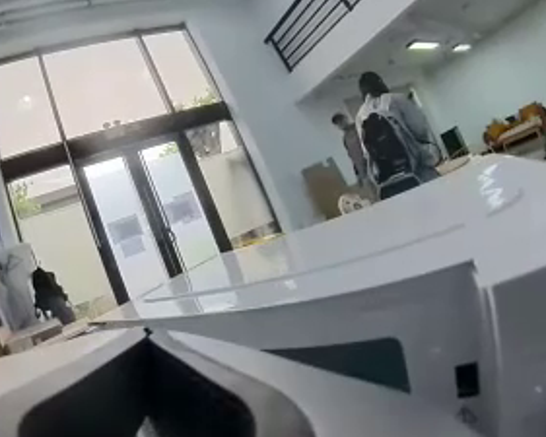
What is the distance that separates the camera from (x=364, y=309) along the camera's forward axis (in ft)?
0.525

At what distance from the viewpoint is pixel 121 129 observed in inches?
136.25

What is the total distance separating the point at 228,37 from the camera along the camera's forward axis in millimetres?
4400

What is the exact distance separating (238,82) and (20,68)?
3.301 m

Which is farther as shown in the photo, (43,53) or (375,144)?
(43,53)

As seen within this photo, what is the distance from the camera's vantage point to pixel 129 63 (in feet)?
12.036

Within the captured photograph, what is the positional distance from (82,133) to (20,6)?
81.07 inches

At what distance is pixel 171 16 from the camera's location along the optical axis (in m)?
3.945

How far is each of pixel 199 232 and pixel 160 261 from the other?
667 millimetres

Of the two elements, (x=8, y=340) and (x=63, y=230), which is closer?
(x=8, y=340)

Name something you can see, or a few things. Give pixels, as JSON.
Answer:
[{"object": "white microwave", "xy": [508, 267]}]

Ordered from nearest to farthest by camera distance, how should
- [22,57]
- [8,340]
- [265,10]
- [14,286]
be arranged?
[8,340] < [14,286] < [22,57] < [265,10]

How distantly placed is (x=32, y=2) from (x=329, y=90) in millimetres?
4872

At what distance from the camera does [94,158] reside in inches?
126.60

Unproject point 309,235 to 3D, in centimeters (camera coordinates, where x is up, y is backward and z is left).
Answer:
(-2.1, -36.8, -4.4)

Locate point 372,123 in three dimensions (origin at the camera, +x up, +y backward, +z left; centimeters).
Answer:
(58.3, -191.2, -65.2)

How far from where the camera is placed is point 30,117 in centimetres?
274.2

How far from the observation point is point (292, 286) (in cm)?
20.4
